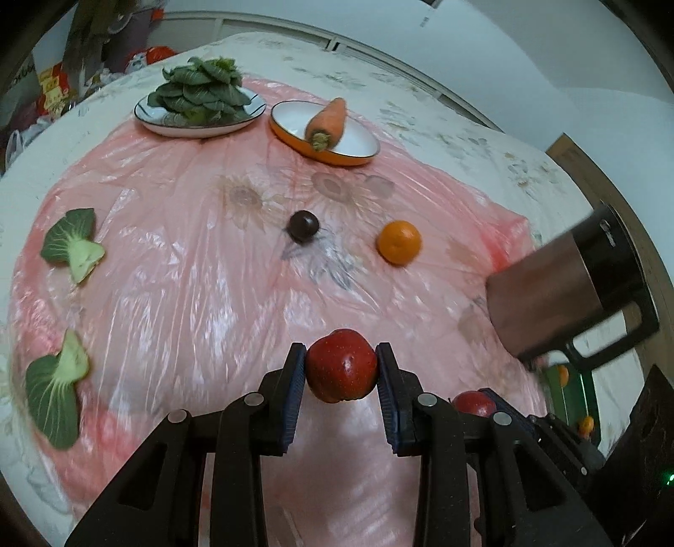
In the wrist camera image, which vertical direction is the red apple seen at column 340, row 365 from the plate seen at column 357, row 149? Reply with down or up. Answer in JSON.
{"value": "down"}
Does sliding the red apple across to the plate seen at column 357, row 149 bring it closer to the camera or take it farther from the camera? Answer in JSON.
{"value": "farther"}
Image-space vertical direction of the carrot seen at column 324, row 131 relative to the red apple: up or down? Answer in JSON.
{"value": "up"}
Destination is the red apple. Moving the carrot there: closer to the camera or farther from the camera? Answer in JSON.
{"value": "closer"}
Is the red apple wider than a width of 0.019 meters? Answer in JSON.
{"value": true}
